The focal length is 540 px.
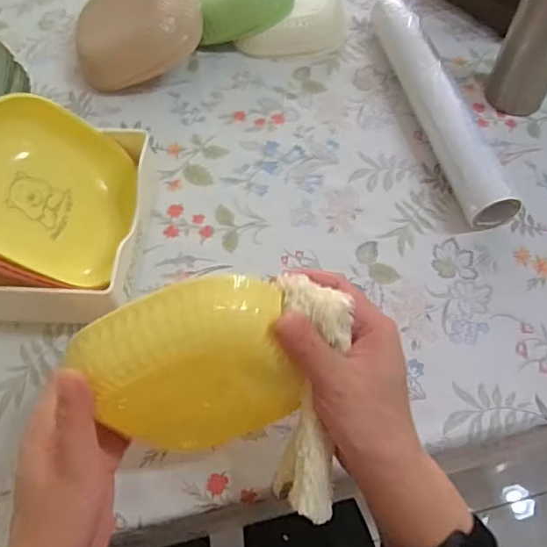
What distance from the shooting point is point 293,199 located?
51.5 cm

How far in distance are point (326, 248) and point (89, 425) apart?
0.261 m

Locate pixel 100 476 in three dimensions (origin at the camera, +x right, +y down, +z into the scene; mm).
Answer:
(-92, 108, 303)

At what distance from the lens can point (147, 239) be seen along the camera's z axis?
0.492 meters

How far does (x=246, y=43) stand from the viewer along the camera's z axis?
0.599 metres

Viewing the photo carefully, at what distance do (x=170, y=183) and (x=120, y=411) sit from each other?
262 mm

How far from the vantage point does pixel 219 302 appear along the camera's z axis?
0.286 meters

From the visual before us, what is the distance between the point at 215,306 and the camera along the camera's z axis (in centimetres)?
28.6

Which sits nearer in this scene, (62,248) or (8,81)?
(62,248)

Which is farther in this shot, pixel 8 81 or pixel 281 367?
pixel 8 81

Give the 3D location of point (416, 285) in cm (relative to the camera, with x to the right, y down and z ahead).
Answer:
(12.6, 1.0, 46.9)

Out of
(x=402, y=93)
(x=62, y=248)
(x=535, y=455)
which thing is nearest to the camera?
(x=62, y=248)

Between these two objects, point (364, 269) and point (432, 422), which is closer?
point (432, 422)

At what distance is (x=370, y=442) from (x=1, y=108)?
35.0 cm

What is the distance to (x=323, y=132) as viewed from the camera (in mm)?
558

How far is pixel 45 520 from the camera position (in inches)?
11.61

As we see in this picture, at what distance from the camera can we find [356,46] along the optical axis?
0.630m

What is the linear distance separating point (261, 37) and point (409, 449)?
1.555 ft

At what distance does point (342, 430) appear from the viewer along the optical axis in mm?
312

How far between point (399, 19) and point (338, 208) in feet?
0.811

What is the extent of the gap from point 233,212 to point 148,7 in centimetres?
23.4

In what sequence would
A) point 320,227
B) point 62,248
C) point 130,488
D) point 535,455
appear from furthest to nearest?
point 535,455
point 320,227
point 62,248
point 130,488

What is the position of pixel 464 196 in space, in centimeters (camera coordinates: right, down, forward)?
(17.9, -7.2, 49.0)
